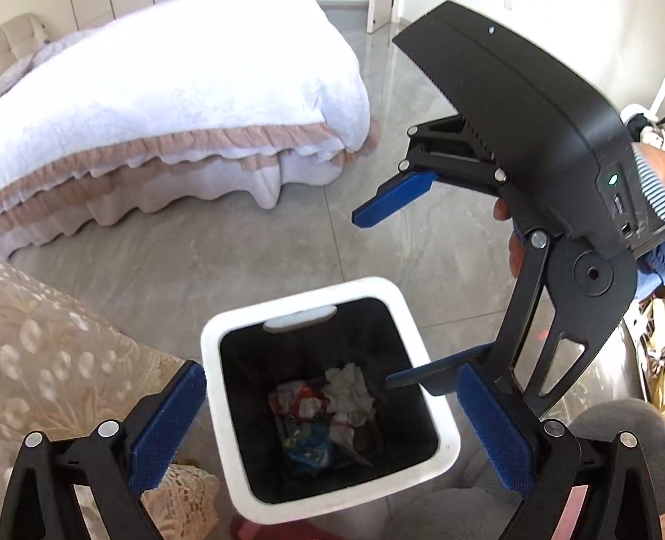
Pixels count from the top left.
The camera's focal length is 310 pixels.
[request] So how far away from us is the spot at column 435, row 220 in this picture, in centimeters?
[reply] approx. 76 centimeters
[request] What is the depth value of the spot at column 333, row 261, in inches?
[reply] approx. 27 inches
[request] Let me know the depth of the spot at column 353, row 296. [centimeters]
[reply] approx. 31 centimeters
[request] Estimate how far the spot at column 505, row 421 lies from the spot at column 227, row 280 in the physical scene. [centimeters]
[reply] approx. 64 centimeters
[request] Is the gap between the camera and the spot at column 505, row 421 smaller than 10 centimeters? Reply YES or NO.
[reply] YES
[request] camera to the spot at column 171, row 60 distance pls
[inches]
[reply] approx. 16 inches
